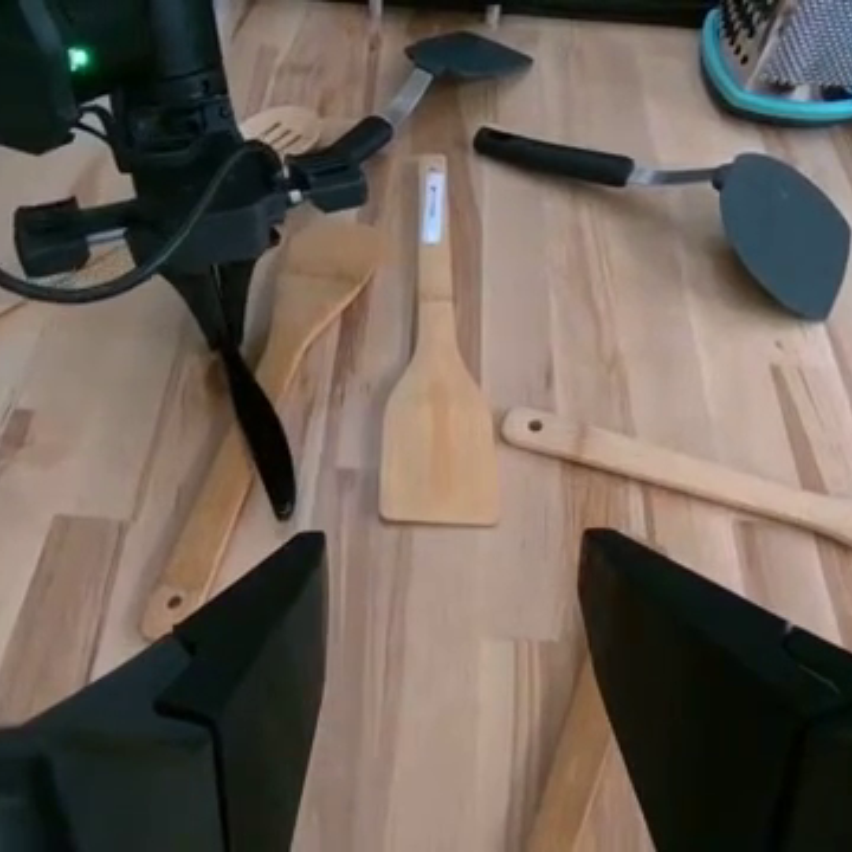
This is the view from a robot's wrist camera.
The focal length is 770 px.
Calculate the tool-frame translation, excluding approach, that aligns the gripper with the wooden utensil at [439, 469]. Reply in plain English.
To center the wooden utensil at [439, 469] on the tool axis, the gripper moves 0.6 inches to the right and 4.5 inches down.
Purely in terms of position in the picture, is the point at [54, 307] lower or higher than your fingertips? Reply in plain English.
The point at [54, 307] is higher in the picture.
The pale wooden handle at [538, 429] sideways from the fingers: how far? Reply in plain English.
The lateral shift required before the jaws line up with the pale wooden handle at [538, 429] is 2.9 inches to the right.
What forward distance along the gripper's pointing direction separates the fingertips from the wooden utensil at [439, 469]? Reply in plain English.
Ignoring sideways offset, the wooden utensil at [439, 469] is ahead of the fingertips along the gripper's pointing direction by 11.4 inches.
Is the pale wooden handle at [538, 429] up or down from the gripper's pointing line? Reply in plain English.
To aim directly at the pale wooden handle at [538, 429], the end effector must shift, in its own frame, down.
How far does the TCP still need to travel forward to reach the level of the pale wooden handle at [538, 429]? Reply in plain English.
For the fingertips to be even with the pale wooden handle at [538, 429], the arm must advance 12.4 inches.
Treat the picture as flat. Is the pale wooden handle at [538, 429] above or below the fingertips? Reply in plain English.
The pale wooden handle at [538, 429] appears above the fingertips in the picture.
